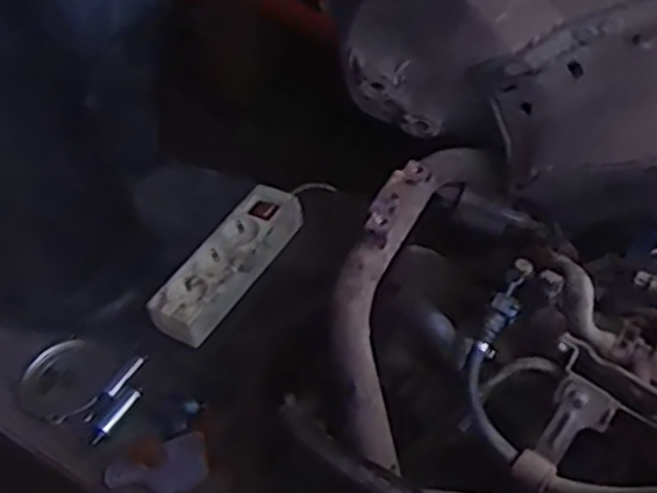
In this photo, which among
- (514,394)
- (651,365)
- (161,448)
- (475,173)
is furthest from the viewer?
(161,448)

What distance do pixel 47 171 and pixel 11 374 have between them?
0.19 metres

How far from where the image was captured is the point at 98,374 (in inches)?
28.82

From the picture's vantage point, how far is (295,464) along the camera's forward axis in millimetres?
614

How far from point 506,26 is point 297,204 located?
37.8cm

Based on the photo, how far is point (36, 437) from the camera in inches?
27.14

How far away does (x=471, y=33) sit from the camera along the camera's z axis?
0.50 meters

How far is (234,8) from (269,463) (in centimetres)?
84.3

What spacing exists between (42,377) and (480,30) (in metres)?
0.50

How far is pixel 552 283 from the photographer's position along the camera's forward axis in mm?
477

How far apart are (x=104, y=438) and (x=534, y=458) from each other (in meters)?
0.38

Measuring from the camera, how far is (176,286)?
2.459 feet

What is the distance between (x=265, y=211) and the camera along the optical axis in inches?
32.38

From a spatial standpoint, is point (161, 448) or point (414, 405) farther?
point (161, 448)

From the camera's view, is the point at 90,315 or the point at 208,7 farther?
the point at 208,7

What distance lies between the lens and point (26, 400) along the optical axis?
0.72 metres

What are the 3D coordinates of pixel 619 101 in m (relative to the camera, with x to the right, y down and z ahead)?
(0.178, -0.089, 0.490)

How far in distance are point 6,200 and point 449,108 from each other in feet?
1.29

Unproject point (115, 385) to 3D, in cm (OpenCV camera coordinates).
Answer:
(-18.9, 12.3, 69.9)

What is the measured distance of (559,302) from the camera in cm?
48.2

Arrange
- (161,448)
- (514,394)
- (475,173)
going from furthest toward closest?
(161,448) → (475,173) → (514,394)

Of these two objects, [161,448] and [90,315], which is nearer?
[161,448]

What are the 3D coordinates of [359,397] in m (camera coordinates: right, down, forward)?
(0.019, 0.092, 0.488)
